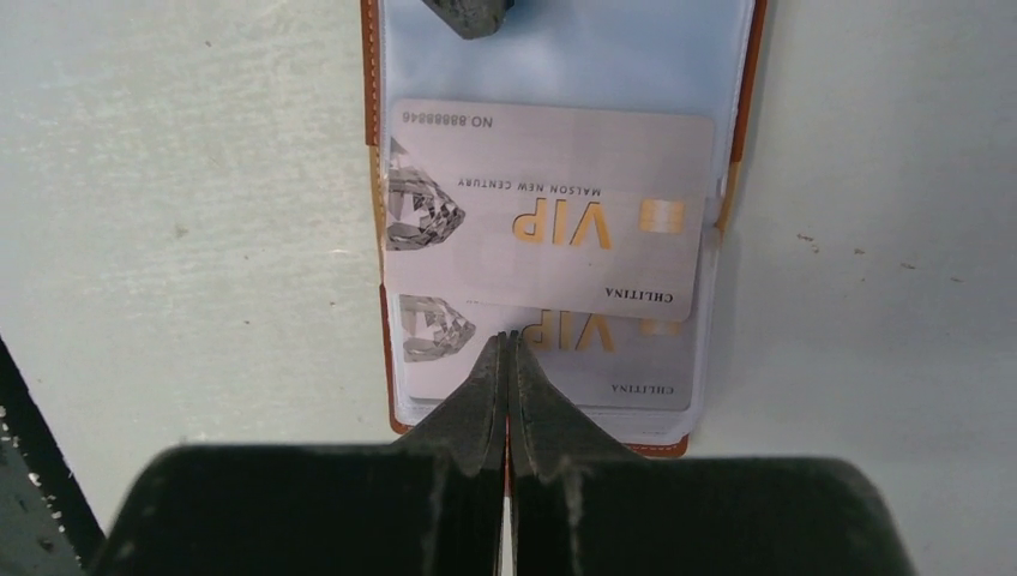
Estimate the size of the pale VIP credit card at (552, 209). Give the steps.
Actual size ~ 8.7 cm
Opposite edges: (385, 199), (702, 219)
Apparent size = sqrt((702 - 385)**2 + (219 - 199)**2) = 318 px
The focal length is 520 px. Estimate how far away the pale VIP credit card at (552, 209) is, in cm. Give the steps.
Distance = focal length * actual size / apparent size = 520 * 8.7 / 318 = 14.2 cm
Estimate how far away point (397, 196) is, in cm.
14.3
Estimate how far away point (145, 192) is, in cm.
16.6
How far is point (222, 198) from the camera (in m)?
0.165
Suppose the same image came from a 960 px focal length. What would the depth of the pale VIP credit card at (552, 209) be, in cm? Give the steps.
Distance = focal length * actual size / apparent size = 960 * 8.7 / 318 = 26.3 cm
